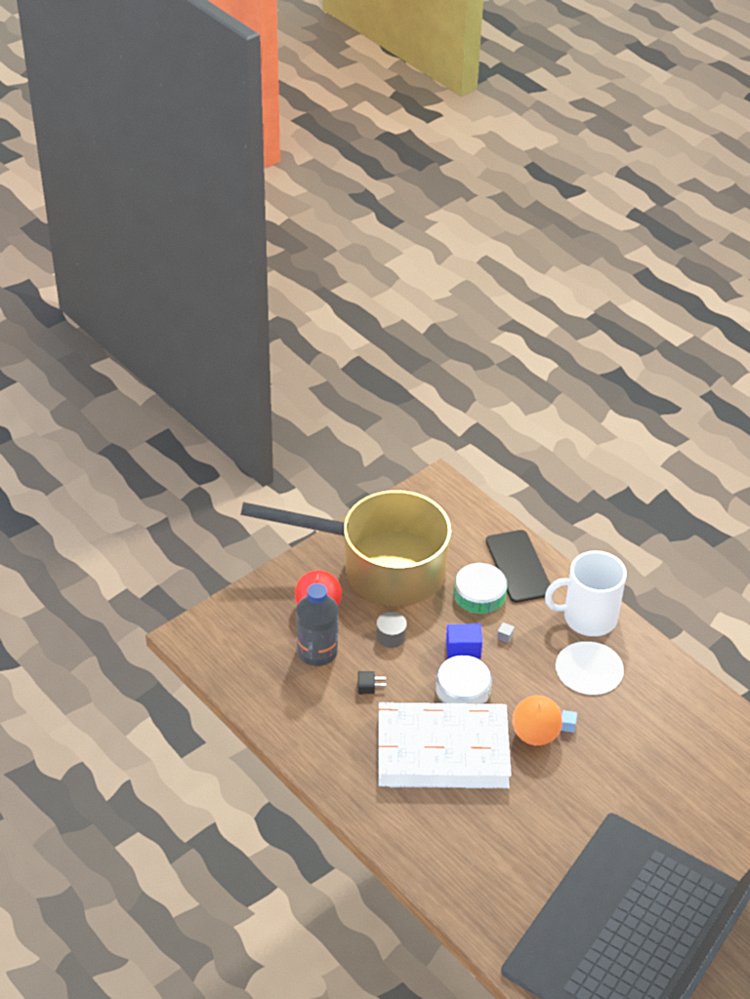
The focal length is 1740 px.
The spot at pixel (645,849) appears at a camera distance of 2.47 m.
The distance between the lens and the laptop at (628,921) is 2.38 m.
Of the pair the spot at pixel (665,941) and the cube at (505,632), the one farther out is the cube at (505,632).
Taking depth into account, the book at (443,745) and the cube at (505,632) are 0.25 m apart.
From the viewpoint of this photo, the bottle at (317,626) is 2.64 m away.
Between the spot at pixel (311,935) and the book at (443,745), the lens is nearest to the book at (443,745).
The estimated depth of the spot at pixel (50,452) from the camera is 4.04 m.
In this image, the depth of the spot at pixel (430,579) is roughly 2.78 m.
